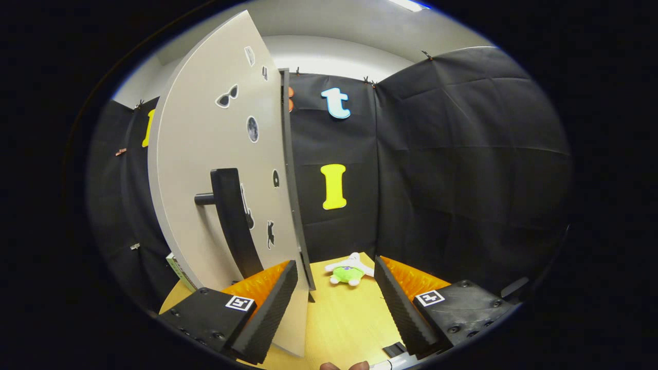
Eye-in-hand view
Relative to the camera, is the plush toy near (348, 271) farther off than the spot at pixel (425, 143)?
No.
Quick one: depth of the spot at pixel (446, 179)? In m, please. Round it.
About 0.73 m.
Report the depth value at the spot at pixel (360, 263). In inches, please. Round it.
The spot at pixel (360, 263) sits about 30 in away.
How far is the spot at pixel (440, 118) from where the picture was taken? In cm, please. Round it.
Estimated at 68 cm.
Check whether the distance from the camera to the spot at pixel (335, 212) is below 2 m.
Yes.
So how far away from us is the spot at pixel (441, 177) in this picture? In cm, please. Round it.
Approximately 76 cm.
